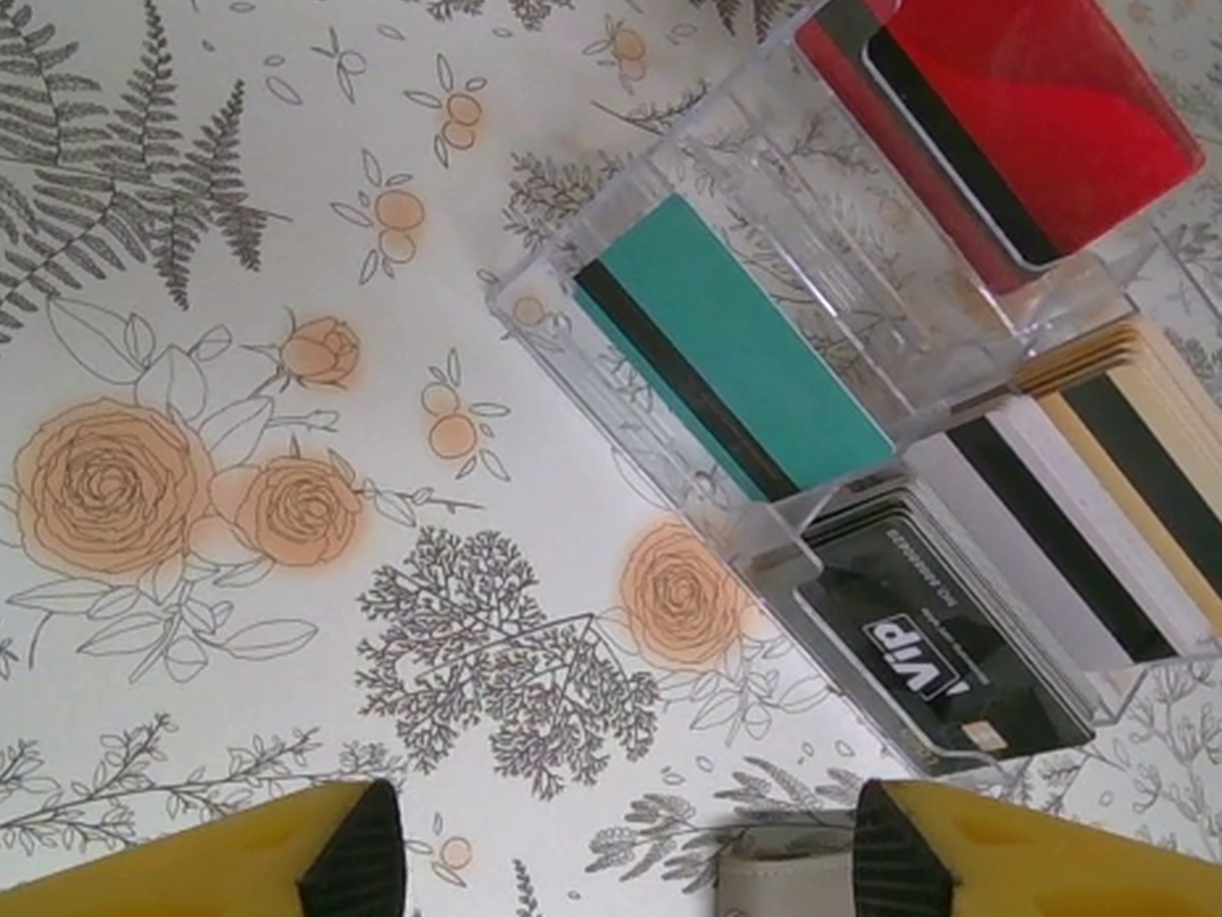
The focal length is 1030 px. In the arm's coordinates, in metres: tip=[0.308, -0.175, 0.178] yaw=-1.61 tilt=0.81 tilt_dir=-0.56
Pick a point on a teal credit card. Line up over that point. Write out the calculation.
Teal credit card: at (720, 343)
Spot straight below the gripper: (297, 749)
Error right in the image ≈ 0.094 m
Error up in the image ≈ 0.100 m
Image right, in the arm's axes = (cos(yaw), sin(yaw)) = (cos(-1.61), sin(-1.61)) = (-0.039, -0.999)
Image up, in the arm's axes = (-sin(yaw), cos(yaw)) = (0.999, -0.039)
Move = error right * image right + error up * image up = 0.094 * (-0.039, -0.999) + 0.100 * (0.999, -0.039) = (0.096, -0.098) m
Target = tip + move = (0.308, -0.175) + (0.096, -0.098) = (0.404, -0.273) m
Length of the move = sqrt(0.096^2 + (-0.098)^2) = 0.137 m
Lined up to begin with (within 0.02 m)? 0.137 >= 0.02, so no
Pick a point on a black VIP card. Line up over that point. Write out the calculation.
Black VIP card: at (930, 636)
Spot straight below the gripper: (297, 749)
Error right in the image ≈ 0.157 m
Error up in the image ≈ 0.026 m
Image right, in the arm's axes = (cos(yaw), sin(yaw)) = (cos(-1.61), sin(-1.61)) = (-0.039, -0.999)
Image up, in the arm's axes = (-sin(yaw), cos(yaw)) = (0.999, -0.039)
Move = error right * image right + error up * image up = 0.157 * (-0.039, -0.999) + 0.026 * (0.999, -0.039) = (0.020, -0.158) m
Target = tip + move = (0.308, -0.175) + (0.020, -0.158) = (0.328, -0.333) m
Length of the move = sqrt(0.020^2 + (-0.158)^2) = 0.159 m
Lined up to begin with (within 0.02 m)? 0.159 >= 0.02, so no
